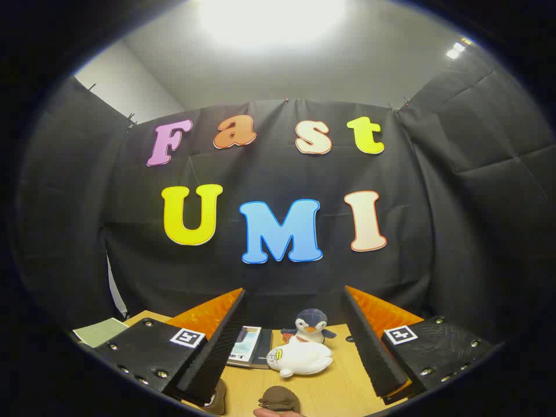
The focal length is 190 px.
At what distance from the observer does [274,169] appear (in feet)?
2.90

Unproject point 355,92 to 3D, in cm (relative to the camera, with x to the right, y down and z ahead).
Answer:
(102.8, -189.0, 204.1)

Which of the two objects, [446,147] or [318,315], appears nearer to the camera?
[318,315]

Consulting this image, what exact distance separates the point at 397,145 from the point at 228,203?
985mm

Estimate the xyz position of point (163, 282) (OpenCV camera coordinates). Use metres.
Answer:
(-0.578, 0.407, 0.746)

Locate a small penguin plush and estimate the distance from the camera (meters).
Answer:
[311, 324], 0.430 meters

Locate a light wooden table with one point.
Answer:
(335, 388)

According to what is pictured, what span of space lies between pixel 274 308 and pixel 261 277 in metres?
0.17

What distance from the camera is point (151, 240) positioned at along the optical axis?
806 millimetres

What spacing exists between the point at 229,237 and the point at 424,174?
102.7 cm

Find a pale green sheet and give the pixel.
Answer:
[99,331]

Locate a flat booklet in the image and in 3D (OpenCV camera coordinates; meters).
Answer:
[249,347], at (-0.104, 0.490, 0.434)

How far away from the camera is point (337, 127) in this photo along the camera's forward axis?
96.0cm

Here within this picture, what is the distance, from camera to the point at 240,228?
80.9cm

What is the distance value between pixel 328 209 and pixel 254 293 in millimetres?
529

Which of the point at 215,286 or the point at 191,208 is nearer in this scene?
the point at 215,286

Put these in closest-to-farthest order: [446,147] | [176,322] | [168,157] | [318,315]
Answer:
[176,322] → [318,315] → [446,147] → [168,157]

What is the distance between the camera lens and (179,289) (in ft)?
2.42

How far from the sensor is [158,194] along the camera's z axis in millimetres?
876

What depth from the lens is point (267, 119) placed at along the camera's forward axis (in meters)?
0.99

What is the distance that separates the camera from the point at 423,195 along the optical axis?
29.94 inches

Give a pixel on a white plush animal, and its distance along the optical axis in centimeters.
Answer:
[301, 358], 33.1 centimeters
